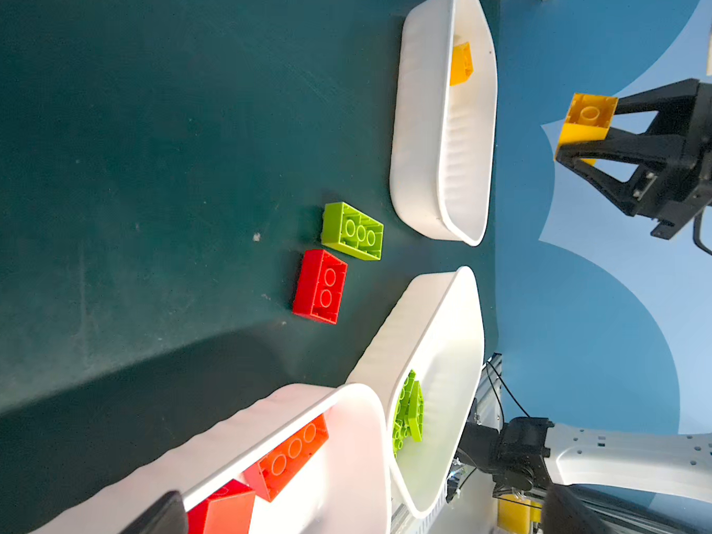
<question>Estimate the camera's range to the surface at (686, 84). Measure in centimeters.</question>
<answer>26.1 cm</answer>
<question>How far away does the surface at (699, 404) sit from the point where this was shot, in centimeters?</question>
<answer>60.9 cm</answer>
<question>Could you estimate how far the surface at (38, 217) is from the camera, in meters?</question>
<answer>0.153 m</answer>
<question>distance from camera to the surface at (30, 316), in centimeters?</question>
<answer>15.0 cm</answer>
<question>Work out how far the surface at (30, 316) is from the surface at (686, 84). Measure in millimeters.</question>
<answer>417 mm</answer>
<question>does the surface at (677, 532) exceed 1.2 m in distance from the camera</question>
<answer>no</answer>
